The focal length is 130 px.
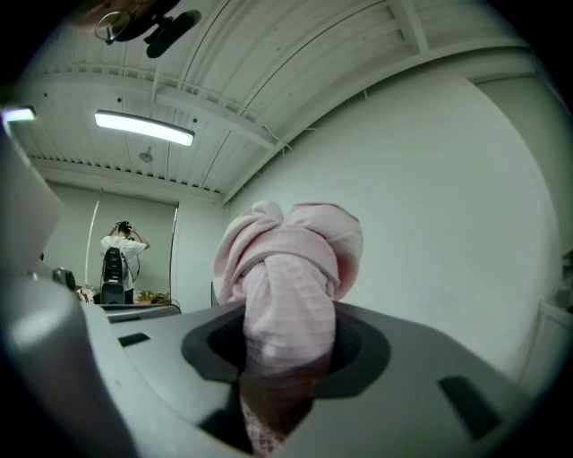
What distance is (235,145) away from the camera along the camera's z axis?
5.662 feet

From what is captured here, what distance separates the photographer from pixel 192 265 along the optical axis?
2.24 meters

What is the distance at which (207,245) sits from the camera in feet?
8.21

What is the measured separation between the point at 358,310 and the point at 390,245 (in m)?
0.91

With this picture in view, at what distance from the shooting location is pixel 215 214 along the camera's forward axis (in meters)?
2.75

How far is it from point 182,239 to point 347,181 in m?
2.82

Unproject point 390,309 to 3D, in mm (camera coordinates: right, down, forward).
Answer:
(657, 499, 643)

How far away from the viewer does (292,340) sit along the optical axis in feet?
0.22

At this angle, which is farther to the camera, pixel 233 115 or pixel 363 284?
pixel 233 115

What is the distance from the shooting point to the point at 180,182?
2302mm

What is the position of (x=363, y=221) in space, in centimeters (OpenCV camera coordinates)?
(56.5, -6.3, 89.2)

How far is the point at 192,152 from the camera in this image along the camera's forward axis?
1.68 metres

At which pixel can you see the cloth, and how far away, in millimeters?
[286,286], 87 millimeters

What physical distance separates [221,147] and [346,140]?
169.6 centimetres

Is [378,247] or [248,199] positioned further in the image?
[248,199]

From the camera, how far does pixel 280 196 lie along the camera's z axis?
165.7 cm

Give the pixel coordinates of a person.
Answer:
[127, 242]

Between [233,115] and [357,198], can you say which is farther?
[233,115]

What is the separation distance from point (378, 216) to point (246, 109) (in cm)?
175.2
